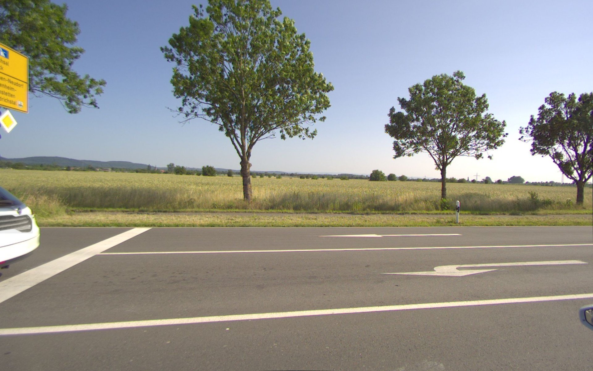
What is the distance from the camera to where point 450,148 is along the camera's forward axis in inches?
1007

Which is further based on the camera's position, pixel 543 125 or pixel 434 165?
pixel 543 125

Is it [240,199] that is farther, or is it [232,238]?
[240,199]

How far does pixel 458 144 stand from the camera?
23342 mm

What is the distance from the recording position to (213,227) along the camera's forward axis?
965cm

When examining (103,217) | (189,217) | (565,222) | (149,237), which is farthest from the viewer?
(565,222)

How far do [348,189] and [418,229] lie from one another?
57.8 ft

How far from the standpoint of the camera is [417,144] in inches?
916

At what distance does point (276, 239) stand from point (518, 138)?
91.8 ft

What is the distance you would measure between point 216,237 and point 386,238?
4.60 metres

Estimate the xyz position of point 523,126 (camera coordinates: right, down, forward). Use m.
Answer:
(19.68, -5.17, 26.56)

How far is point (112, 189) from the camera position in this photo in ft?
70.6

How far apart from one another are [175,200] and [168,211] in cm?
281

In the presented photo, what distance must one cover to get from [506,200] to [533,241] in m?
20.3

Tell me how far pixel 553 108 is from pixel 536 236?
2119cm

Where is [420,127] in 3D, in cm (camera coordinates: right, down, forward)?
(864, -413, 2165)

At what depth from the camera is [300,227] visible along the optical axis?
10522 mm

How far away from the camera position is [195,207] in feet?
57.9

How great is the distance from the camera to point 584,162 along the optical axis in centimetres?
2576

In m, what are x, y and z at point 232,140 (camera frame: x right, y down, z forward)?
(-4.41, -3.02, 20.15)

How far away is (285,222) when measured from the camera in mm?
11393

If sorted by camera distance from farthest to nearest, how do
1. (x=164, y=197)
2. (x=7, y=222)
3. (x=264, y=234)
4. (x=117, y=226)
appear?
1. (x=164, y=197)
2. (x=117, y=226)
3. (x=264, y=234)
4. (x=7, y=222)

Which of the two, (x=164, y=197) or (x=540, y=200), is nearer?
(x=164, y=197)
